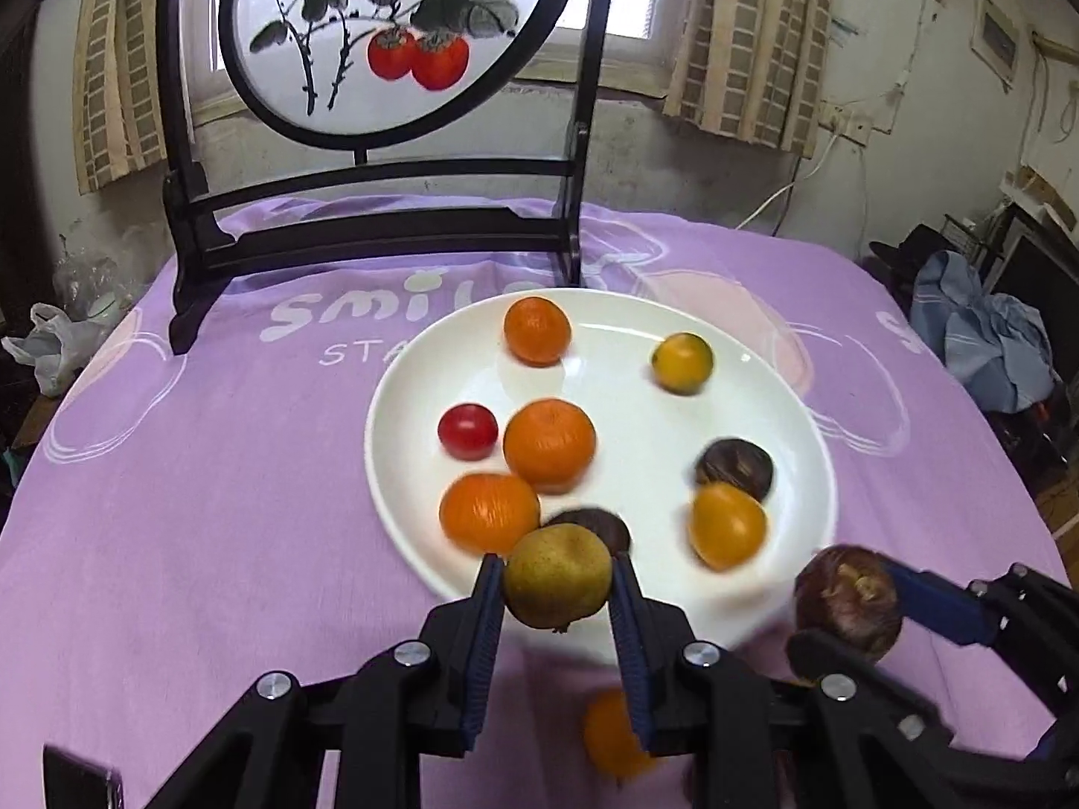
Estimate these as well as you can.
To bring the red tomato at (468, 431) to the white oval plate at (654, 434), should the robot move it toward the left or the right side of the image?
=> right
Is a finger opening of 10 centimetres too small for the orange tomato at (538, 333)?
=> No.
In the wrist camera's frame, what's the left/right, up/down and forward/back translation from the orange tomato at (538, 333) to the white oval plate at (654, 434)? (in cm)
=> 7.0 to the right; 6.2 down; 0.6 back
